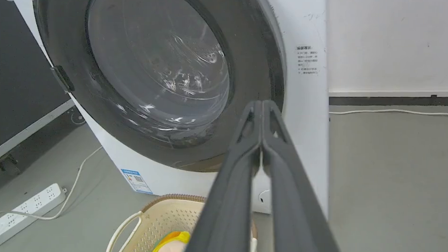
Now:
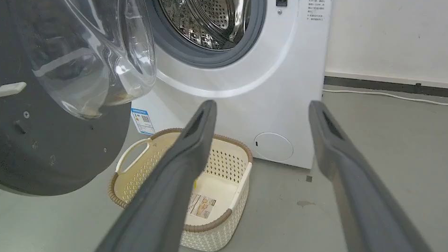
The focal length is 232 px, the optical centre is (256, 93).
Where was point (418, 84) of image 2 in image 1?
[434, 95]
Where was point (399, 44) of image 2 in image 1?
[407, 56]
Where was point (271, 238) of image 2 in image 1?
out of view
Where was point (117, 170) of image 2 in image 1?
out of view
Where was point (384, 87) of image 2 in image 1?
[396, 102]
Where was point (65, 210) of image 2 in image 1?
out of view
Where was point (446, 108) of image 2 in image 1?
out of view
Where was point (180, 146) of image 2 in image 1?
on the gripper
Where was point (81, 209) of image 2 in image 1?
out of view
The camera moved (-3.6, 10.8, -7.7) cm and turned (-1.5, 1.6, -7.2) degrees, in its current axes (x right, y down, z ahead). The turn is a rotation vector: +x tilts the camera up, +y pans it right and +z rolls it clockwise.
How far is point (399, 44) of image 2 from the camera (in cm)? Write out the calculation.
In image 1: (407, 56)
Lens distortion: small
With the camera's turn undone = (407, 56) rotated by (1.5, -1.6, 7.2) degrees = (402, 69)
Disparity in y = 69 − 44 = 25 px
Pixels from centre = 69 − 93 = -24 px
Depth = (focal length × move down − pixels from centre × move ahead) / disparity = (232 × 10.8 − (-24) × (-7.7)) / 25 = (2505.6 − 184.8) / 25 = 2320.8 / 25 = 92.8 cm
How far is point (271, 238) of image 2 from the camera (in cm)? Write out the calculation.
In image 1: out of view, so can't triangulate
Depth ≈ 53.8 cm
